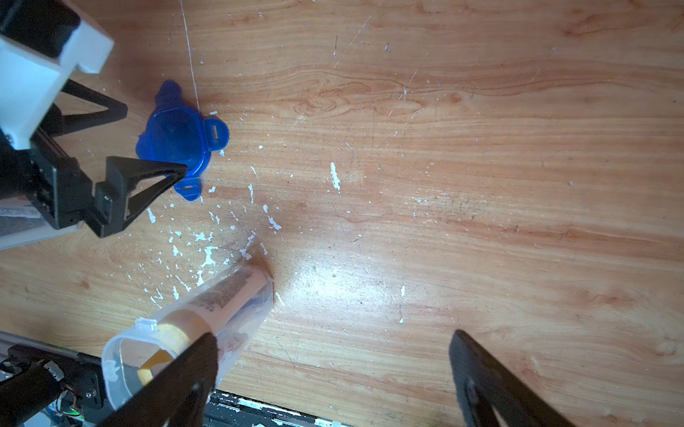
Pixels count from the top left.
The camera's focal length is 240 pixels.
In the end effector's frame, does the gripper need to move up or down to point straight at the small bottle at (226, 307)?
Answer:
Down.
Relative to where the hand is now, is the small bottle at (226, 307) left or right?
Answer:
Left.
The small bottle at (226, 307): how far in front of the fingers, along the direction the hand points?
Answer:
~9.6cm.
